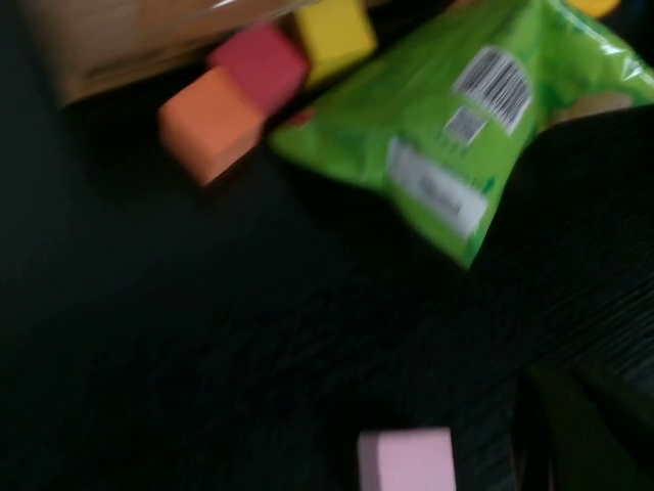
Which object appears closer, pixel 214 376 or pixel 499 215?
pixel 214 376

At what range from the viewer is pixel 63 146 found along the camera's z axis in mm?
325

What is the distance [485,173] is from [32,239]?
0.227 meters

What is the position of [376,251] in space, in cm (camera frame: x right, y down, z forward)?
(3.0, -0.2, 34.5)

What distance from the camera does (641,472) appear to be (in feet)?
0.251

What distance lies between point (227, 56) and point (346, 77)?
0.245ft

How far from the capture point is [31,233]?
1.010ft

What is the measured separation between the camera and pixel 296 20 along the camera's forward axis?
1.108ft

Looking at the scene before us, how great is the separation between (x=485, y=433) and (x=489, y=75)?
18.6 cm

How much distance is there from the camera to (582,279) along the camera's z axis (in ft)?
1.216

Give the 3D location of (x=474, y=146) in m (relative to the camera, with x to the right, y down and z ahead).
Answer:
(0.075, -0.053, 0.307)

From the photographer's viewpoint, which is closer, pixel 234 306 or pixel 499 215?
pixel 234 306

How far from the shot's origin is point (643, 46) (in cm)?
44.3

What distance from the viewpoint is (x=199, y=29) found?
0.955ft

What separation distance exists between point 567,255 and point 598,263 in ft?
0.067

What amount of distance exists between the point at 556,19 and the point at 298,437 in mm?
257

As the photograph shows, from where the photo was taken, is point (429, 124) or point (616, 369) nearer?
point (429, 124)

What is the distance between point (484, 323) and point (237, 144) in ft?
0.551

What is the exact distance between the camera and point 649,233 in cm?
39.2

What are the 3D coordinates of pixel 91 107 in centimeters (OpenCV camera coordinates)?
(-12.4, -7.9, 33.4)

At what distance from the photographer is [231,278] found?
0.323m
